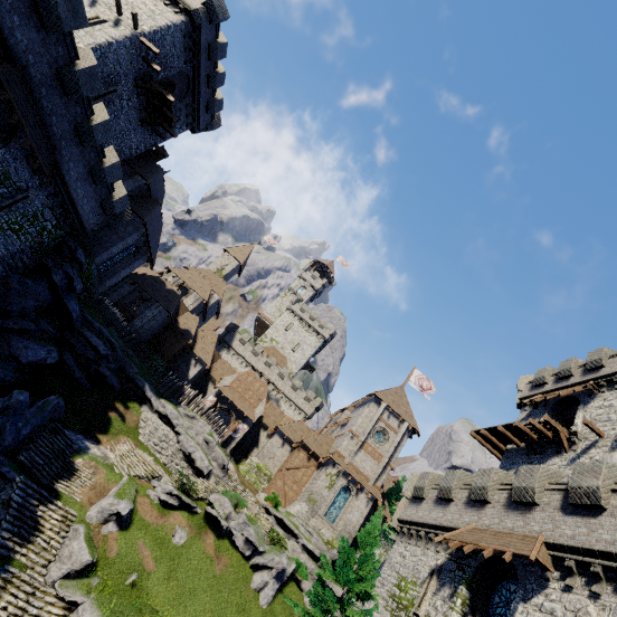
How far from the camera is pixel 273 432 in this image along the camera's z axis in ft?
146

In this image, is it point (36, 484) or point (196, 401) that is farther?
point (196, 401)

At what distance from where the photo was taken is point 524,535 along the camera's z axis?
15.1m

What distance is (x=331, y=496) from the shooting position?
1425 inches

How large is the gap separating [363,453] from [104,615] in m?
27.6

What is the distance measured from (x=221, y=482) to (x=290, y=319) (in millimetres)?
42243

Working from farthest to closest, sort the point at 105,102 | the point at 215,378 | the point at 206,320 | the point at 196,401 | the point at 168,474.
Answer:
the point at 206,320 > the point at 215,378 > the point at 196,401 > the point at 168,474 > the point at 105,102

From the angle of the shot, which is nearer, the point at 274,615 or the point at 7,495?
the point at 7,495

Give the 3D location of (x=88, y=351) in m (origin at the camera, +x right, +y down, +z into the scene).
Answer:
(-17.43, 3.47, 28.64)

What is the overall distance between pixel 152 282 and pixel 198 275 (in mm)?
9871

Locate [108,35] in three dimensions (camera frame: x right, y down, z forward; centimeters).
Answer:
(-1338, -1829, 2436)

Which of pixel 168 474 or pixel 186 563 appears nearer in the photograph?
pixel 186 563

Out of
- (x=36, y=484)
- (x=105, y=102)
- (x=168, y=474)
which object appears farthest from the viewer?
(x=168, y=474)

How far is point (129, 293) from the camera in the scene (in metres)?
39.6

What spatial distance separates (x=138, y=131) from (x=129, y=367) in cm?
2064

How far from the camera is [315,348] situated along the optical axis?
71.7m

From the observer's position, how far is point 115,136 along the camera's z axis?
29.6m

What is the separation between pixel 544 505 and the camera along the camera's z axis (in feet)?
50.4

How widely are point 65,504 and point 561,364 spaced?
1470 inches

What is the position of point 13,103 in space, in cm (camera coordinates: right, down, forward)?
(-1278, -887, 1580)

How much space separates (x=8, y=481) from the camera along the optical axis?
18737 millimetres

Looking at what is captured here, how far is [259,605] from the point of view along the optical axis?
24.0m

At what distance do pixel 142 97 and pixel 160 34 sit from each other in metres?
4.77
